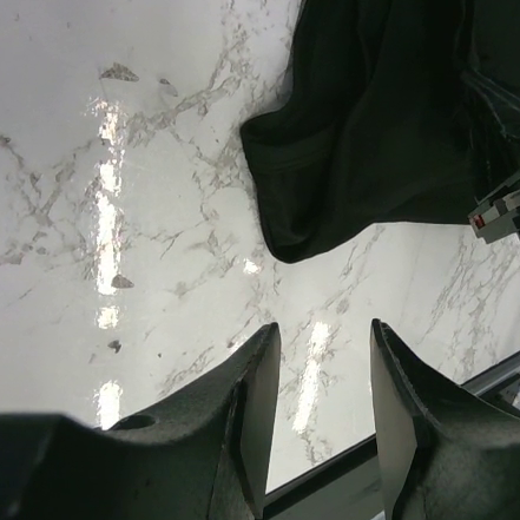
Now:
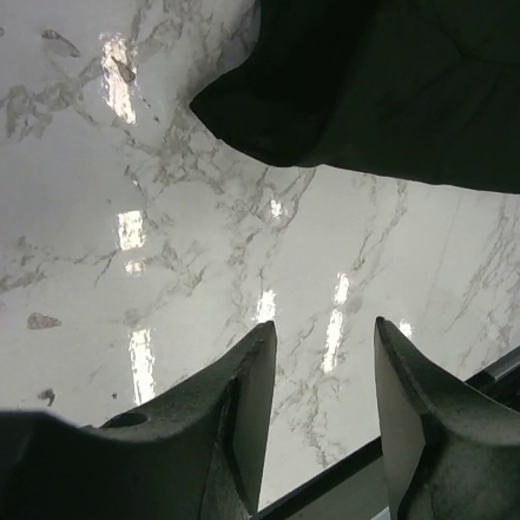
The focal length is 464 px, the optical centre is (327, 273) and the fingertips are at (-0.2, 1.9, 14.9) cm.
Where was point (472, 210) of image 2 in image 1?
[436, 236]
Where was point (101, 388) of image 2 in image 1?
[152, 347]
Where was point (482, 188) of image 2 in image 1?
[443, 220]
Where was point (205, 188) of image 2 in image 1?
[243, 193]
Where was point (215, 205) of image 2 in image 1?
[247, 207]
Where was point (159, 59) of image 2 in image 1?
[224, 101]
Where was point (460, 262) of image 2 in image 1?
[428, 281]
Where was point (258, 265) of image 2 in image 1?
[273, 260]
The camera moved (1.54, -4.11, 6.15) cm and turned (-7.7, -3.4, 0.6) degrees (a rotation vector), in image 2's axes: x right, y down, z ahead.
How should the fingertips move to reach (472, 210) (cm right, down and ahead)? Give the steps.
In image 1: (436, 236)
Lens distortion: small
Without the rotation = (436, 236) rotated by (7.7, 3.4, -0.6) degrees = (467, 170)
Disparity in y = 170 - 210 = -40 px
Pixels from centre = 170 - 273 = -103 px
Depth = (focal length × move down - pixels from centre × move ahead) / disparity = (464 × (-4.11) - (-103) × 6.15) / (-40) = (-1907.04 - (-633.45)) / (-40) = -1273.59 / (-40) = 31.8 cm
Right of the camera = (x - centre x) × depth / focal length = (472 - 327) × 31.8 / 464 = 9.9 cm
Down from the camera = (y - centre y) × depth / focal length = (210 - 273) × 31.8 / 464 = -4.3 cm
Offset = (right, down, depth) - fingertips = (9.9, -4.3, 31.8) - (-0.2, 1.9, 14.9) = (10.1, -6.2, 16.9) cm
Between the fingers? no
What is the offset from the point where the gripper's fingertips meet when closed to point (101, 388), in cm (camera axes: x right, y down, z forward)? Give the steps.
In image 1: (152, 347)
Lens distortion: small
Without the rotation = (152, 347) rotated by (7.7, 3.4, -0.6) degrees = (185, 285)
Disparity in y = 285 - 388 = -103 px
Pixels from centre = 285 - 273 = 12 px
Depth = (focal length × move down - pixels from centre × move ahead) / disparity = (464 × (-4.11) - 12 × 6.15) / (-103) = (-1907.04 - 73.8) / (-103) = -1980.84 / (-103) = 19.2 cm
Right of the camera = (x - centre x) × depth / focal length = (101 - 327) × 19.2 / 464 = -9.4 cm
Down from the camera = (y - centre y) × depth / focal length = (388 - 273) × 19.2 / 464 = 4.8 cm
Offset = (right, down, depth) - fingertips = (-9.4, 4.8, 19.2) - (-0.2, 1.9, 14.9) = (-9.2, 2.9, 4.3) cm
Between the fingers? no
